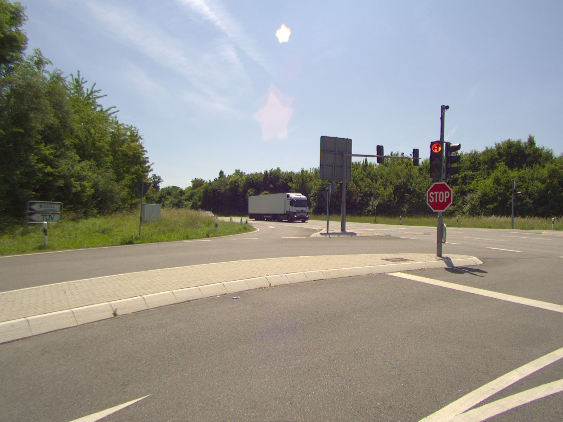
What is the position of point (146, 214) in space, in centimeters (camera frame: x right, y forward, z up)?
(-837, 2162, -21)

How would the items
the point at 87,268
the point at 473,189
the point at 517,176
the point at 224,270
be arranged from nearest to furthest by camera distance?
the point at 224,270 < the point at 87,268 < the point at 517,176 < the point at 473,189

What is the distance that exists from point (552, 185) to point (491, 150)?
12563mm

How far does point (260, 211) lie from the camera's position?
56.9 m

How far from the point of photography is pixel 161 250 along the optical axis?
1233cm

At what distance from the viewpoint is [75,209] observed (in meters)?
19.0

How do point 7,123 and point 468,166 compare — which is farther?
point 468,166

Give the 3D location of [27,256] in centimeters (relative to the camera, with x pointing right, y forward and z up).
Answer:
(-775, 1061, -133)

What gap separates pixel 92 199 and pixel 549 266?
22589 millimetres

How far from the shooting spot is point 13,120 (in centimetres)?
1623

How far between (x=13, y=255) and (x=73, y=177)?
9.61 m

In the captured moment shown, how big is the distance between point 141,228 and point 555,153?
5663 centimetres

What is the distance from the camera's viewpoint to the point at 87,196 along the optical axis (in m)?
20.5

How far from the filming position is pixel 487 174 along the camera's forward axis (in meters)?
52.2

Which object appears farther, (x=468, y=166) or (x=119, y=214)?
(x=468, y=166)

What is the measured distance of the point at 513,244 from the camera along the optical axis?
15.6m

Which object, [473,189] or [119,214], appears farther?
[473,189]

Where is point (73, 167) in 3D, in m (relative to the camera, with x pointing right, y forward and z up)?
(-11.46, 19.17, 2.32)

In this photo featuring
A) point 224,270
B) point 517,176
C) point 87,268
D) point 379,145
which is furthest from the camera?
point 517,176

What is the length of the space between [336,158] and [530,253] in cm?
1446

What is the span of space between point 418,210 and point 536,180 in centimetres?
1517

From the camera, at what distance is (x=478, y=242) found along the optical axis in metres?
16.5

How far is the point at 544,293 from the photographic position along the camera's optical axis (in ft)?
20.8
